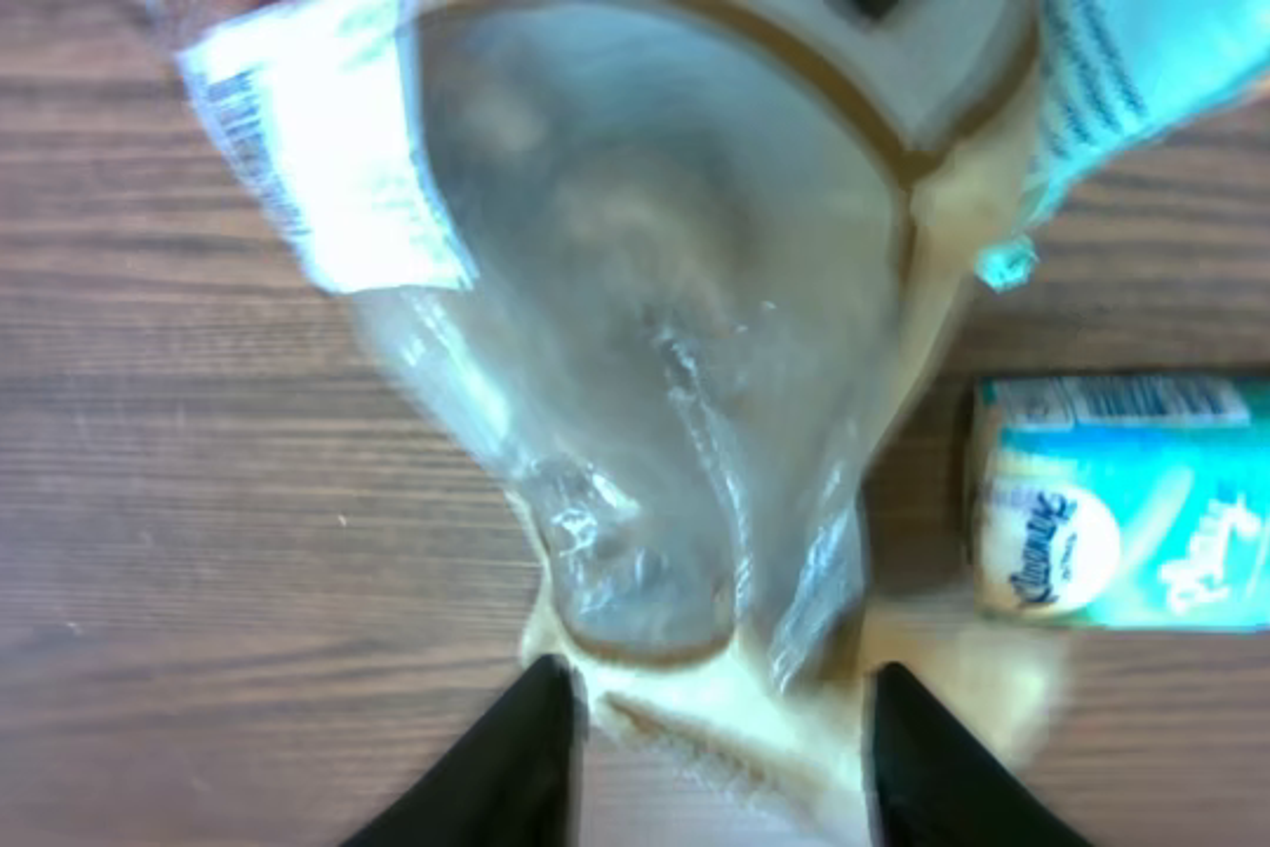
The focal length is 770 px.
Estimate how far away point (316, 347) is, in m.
0.172
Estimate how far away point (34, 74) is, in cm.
14.4
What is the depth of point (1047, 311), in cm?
15.7
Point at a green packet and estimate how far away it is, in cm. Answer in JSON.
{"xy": [1174, 485], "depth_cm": 14.3}
